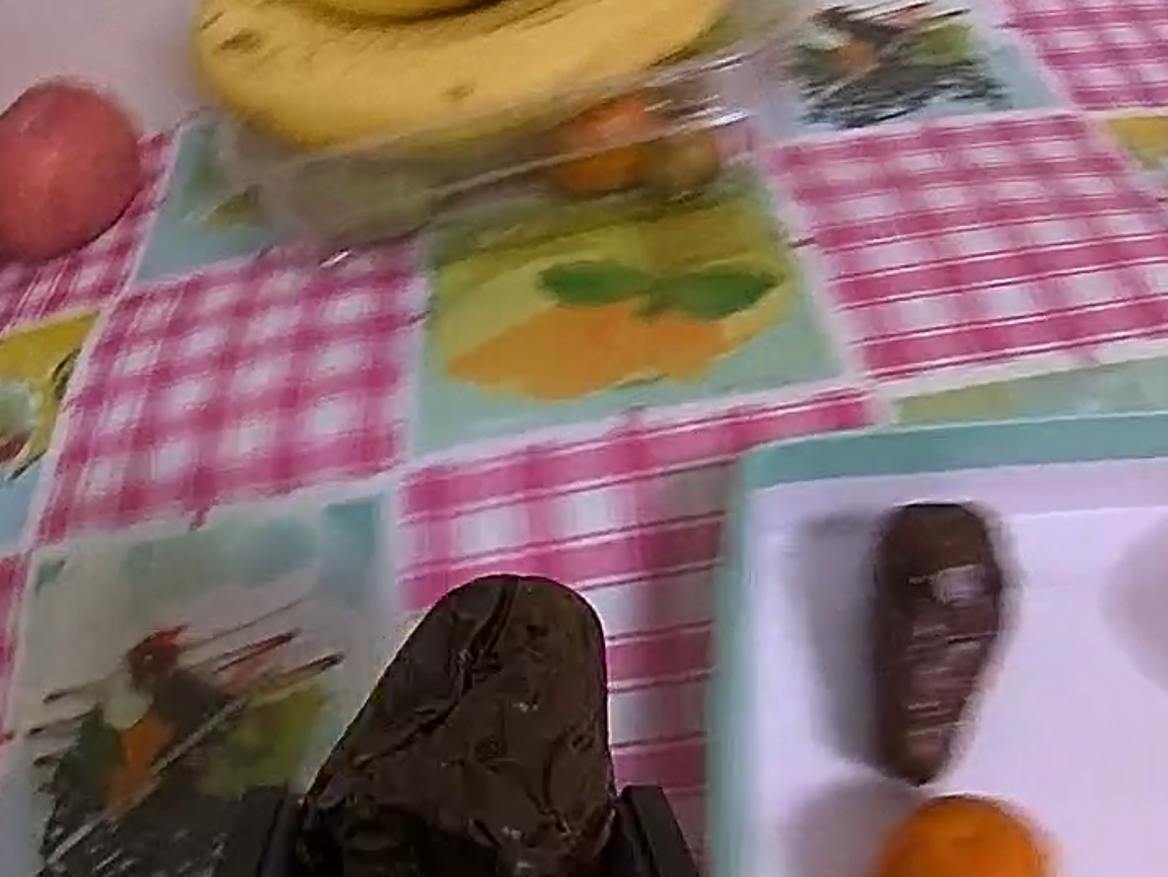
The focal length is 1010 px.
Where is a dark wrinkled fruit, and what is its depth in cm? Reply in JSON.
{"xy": [452, 838], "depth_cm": 10.0}
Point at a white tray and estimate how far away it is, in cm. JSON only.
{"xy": [1162, 714], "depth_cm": 16.8}
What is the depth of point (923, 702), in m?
0.172
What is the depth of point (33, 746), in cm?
25.8
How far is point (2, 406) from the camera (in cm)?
34.3
